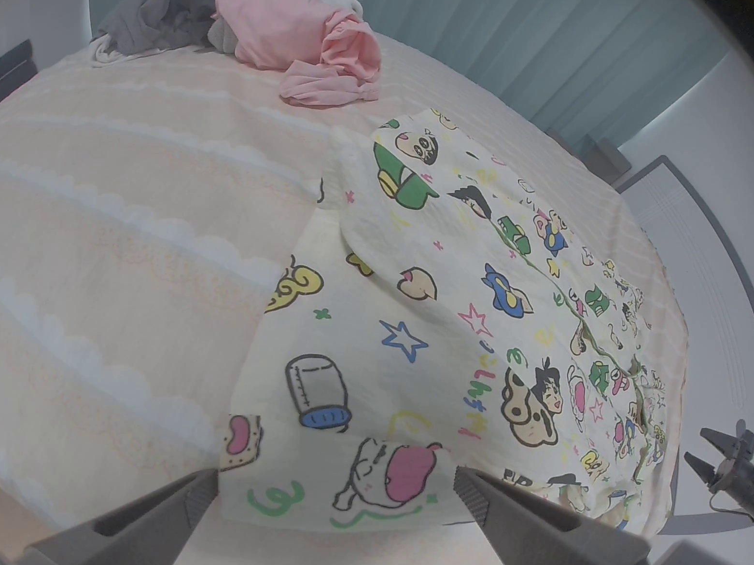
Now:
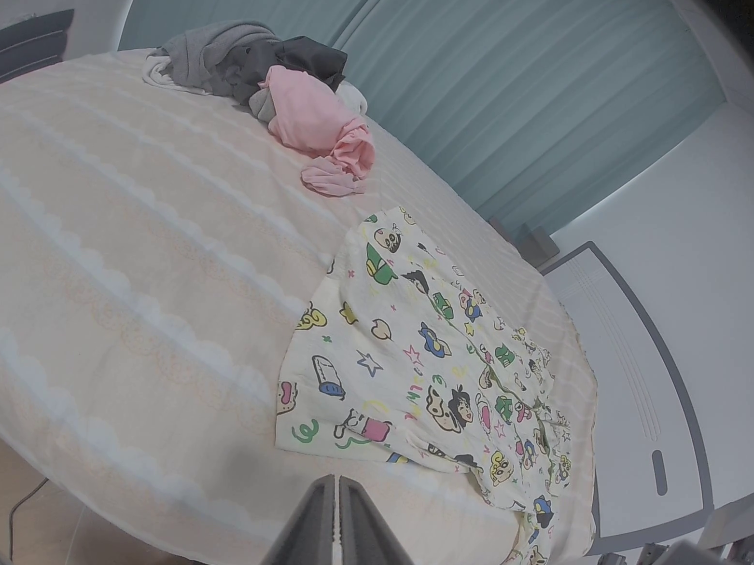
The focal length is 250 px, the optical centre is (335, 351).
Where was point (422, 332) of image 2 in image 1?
[488, 280]
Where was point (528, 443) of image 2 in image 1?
[628, 422]
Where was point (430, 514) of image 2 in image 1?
[489, 562]
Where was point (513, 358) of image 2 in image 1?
[607, 304]
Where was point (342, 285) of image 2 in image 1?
[341, 218]
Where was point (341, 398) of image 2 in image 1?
[342, 429]
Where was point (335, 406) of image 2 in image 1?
[330, 447]
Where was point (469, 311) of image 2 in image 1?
[550, 242]
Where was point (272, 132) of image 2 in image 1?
[242, 59]
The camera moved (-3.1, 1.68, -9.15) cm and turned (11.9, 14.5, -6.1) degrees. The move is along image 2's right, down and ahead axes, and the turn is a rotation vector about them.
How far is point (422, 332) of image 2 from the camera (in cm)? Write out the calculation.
In image 1: (488, 280)
Lens distortion: too large to triangulate
Estimated depth ≈ 28.2 cm
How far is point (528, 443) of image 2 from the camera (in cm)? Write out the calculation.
In image 1: (628, 422)
Lens distortion: too large to triangulate
Estimated depth ≈ 32.5 cm
